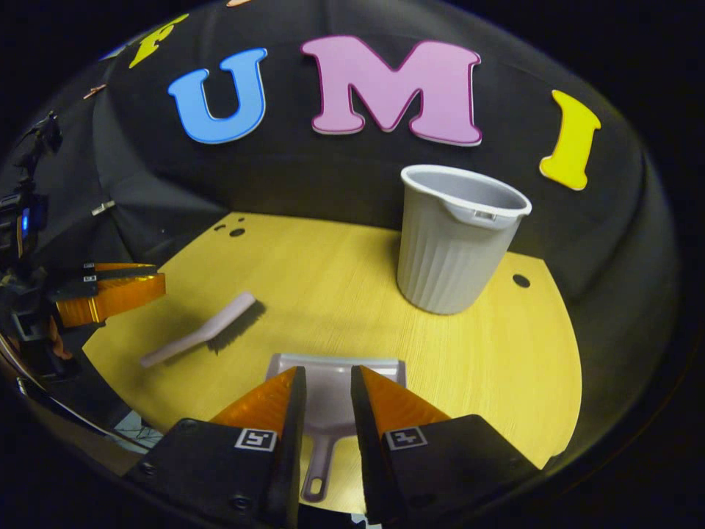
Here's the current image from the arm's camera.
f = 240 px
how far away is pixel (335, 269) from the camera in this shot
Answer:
around 0.526 m
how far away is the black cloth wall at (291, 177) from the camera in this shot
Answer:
around 0.541 m
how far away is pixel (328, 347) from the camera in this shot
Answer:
around 0.365 m
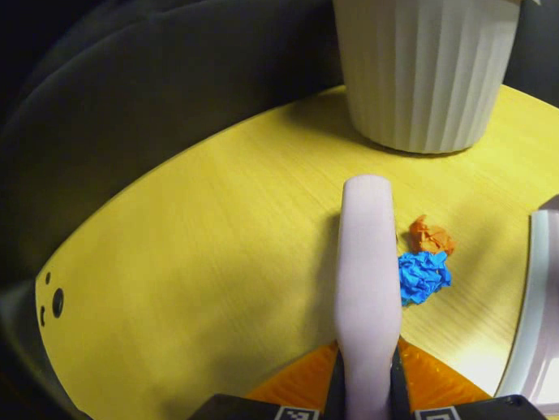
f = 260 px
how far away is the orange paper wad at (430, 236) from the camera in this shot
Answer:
around 0.161 m
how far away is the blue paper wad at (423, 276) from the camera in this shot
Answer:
around 0.140 m
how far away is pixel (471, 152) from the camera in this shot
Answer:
around 0.228 m
